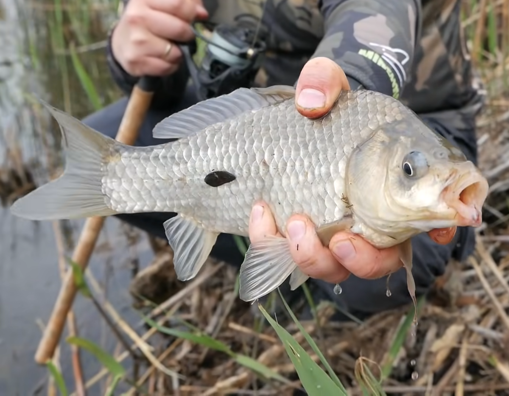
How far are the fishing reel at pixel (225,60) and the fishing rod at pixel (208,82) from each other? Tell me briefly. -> I'd say 3.5 cm.
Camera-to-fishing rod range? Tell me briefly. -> Roughly 92.7 cm from the viewpoint.
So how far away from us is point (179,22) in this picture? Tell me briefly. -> Approximately 90.9 cm.
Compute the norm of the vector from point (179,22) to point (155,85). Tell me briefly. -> About 11.0 cm, straight-line.
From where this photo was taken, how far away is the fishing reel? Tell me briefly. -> 90.6 cm, roughly.
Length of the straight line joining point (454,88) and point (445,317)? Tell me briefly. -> The distance is about 24.6 cm.
